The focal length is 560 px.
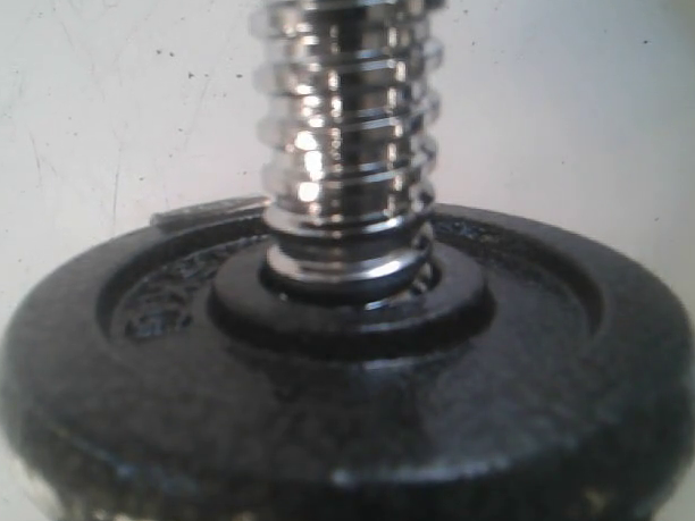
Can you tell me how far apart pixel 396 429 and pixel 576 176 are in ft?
0.436

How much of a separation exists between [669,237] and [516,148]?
5.7 cm

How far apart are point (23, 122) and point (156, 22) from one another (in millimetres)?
52

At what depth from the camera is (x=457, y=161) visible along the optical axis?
0.172m

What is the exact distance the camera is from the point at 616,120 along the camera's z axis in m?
0.172

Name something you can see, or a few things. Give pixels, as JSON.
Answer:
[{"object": "fitted black disc", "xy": [321, 387]}, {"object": "bar", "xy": [346, 139]}]

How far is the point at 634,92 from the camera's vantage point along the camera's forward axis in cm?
17.0

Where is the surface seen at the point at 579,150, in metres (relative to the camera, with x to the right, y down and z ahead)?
(0.071, -0.034, 0.173)

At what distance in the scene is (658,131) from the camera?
0.173 m

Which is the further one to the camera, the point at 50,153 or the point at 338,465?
the point at 50,153

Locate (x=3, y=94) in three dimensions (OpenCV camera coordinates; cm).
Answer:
(-10.7, -5.2, 17.3)

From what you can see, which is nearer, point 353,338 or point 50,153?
point 353,338

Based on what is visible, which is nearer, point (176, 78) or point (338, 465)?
point (338, 465)

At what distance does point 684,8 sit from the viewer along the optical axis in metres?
0.167

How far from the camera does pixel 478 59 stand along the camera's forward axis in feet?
0.544

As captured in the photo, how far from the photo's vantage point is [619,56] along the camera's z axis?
0.550ft

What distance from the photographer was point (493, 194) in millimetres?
174
